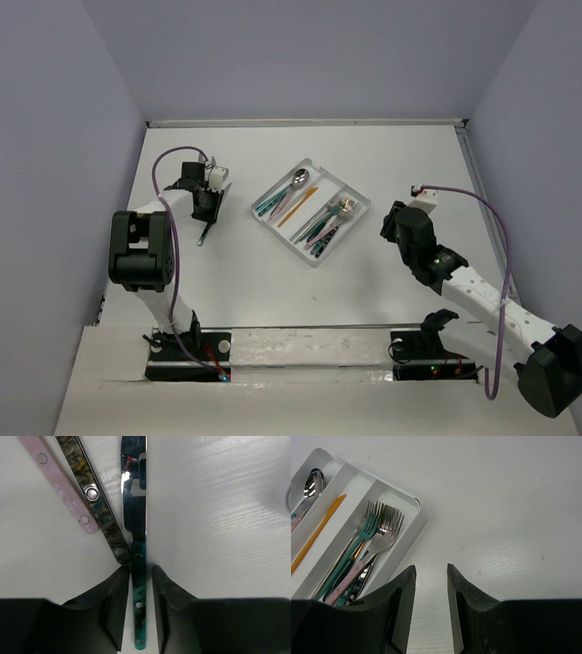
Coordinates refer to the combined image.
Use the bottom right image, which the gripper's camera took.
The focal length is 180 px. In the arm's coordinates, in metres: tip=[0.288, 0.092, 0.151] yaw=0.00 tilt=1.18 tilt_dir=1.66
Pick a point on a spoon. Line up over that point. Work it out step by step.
Spoon: at (312, 482)
Going straight down, the gripper lands at: (452, 583)
Gap right in the picture ≈ -0.251 m
Gap up in the picture ≈ 0.189 m
Picture right, in the arm's axes = (cos(yaw), sin(yaw)) = (cos(0.00), sin(0.00)) = (1.000, 0.000)
Picture up, in the arm's axes = (-sin(yaw), cos(yaw)) = (0.000, 1.000)
Move = gap right * picture right + gap up * picture up = -0.251 * (1.000, 0.000) + 0.189 * (0.000, 1.000) = (-0.251, 0.189) m
Goal = tip + move = (0.288, 0.092) + (-0.251, 0.189) = (0.037, 0.281) m
Distance to move = sqrt((-0.251)^2 + 0.189^2) = 0.314 m
Lined up before the move (within 0.02 m)? 0.314 >= 0.02, so no
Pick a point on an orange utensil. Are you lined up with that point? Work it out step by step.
Orange utensil: at (318, 532)
Going straight down, the gripper lands at: (452, 583)
Gap right in the picture ≈ -0.247 m
Gap up in the picture ≈ 0.101 m
Picture right, in the arm's axes = (cos(yaw), sin(yaw)) = (cos(0.00), sin(0.00)) = (1.000, 0.000)
Picture up, in the arm's axes = (-sin(yaw), cos(yaw)) = (0.000, 1.000)
Move = gap right * picture right + gap up * picture up = -0.247 * (1.000, 0.000) + 0.101 * (0.000, 1.000) = (-0.247, 0.101) m
Goal = tip + move = (0.288, 0.092) + (-0.247, 0.101) = (0.041, 0.193) m
Distance to move = sqrt((-0.247)^2 + 0.101^2) = 0.267 m
Lined up (within 0.02 m)? 0.267 >= 0.02, so no
